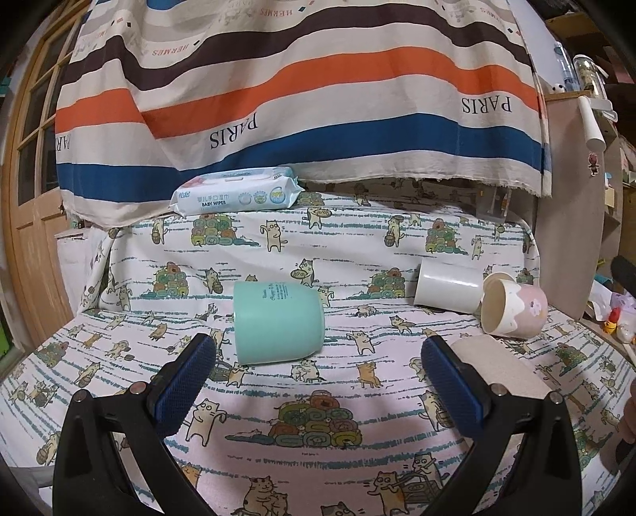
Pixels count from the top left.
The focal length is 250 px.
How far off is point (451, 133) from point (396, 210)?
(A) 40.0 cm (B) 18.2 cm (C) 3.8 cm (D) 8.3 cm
B

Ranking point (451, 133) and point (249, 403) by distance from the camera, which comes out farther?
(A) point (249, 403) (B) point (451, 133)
B

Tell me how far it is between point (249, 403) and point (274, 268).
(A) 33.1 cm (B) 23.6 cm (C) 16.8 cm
B

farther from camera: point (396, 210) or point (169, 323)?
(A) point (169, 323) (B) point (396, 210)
B

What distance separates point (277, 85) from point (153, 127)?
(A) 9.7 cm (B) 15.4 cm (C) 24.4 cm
C

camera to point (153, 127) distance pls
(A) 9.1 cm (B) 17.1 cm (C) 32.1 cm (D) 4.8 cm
C

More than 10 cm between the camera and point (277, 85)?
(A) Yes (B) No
A

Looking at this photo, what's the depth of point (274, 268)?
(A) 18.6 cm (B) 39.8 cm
B

